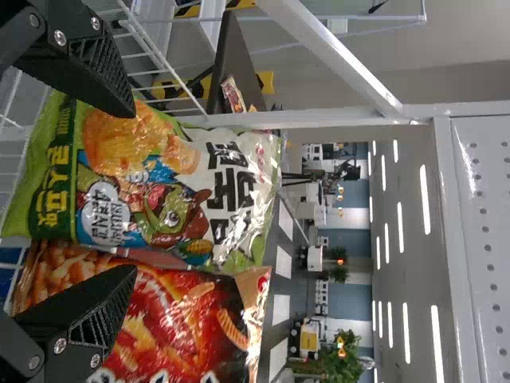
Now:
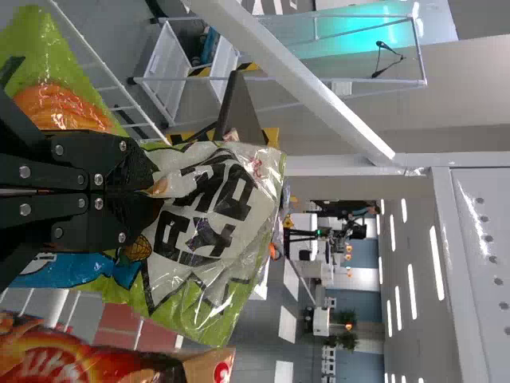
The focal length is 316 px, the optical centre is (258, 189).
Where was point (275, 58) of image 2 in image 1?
[307, 28]
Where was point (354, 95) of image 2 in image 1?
[350, 33]
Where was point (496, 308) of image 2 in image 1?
[480, 232]
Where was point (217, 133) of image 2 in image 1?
[213, 81]
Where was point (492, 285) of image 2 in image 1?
[478, 214]
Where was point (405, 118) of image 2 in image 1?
[401, 57]
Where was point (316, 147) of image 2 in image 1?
[312, 90]
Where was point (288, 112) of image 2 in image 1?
[283, 54]
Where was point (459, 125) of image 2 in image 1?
[456, 63]
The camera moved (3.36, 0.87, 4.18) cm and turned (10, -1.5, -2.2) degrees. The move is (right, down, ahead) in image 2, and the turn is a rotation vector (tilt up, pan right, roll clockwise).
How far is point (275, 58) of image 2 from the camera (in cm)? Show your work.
In image 1: (307, 28)
Lens distortion: small
With the camera's turn undone = (307, 28) rotated by (-10, 1.5, 2.2) degrees = (317, 94)
Shift in x = 317 − 275 = 42 px
Pixels from centre = 317 − 258 = 59 px
Depth = (focal length × move right − pixels from centre × move ahead) / shift = (316 × 3.36 − 59 × 4.18) / 42 = (1061.76 − 246.62) / 42 = 815.14 / 42 = 19.4 cm
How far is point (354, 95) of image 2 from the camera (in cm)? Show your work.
In image 1: (350, 33)
Lens distortion: small
With the camera's turn undone = (350, 33) rotated by (-10, 1.5, 2.2) degrees = (357, 99)
Shift in y = 99 − 95 = 4 px, too small to triangulate
Estimated depth ≈ 179.1 cm
